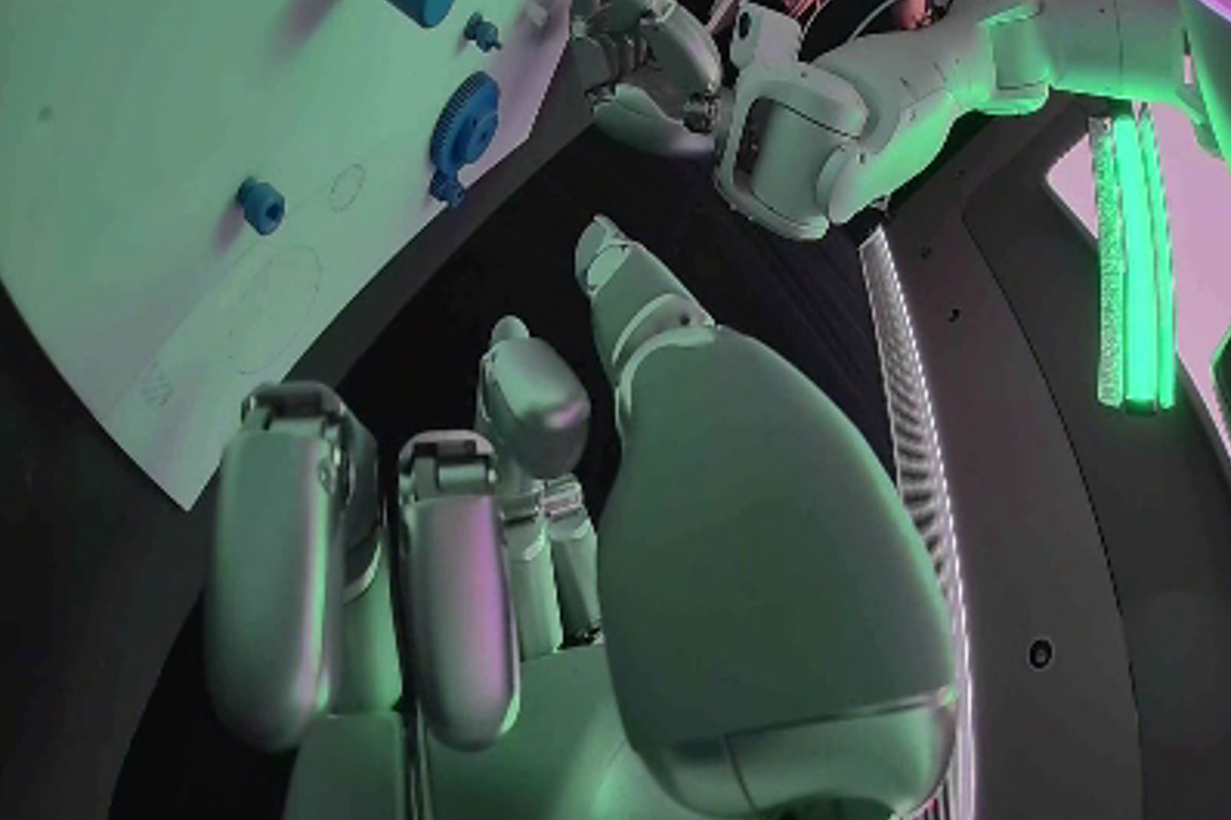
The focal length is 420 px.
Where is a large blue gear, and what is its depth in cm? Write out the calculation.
Location: (468, 122)
Edge pixels: (433, 194), (491, 77)
Span in the image = sqrt((491 - 433)**2 + (194 - 77)**2) = 131 px
Actual span ~ 7.8 cm
Depth = focal length * actual span / span in the image = 420 * 7.8 / 131 = 25.0 cm
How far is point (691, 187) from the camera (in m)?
1.40
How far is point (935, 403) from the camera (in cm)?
159.8
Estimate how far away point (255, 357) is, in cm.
16.4
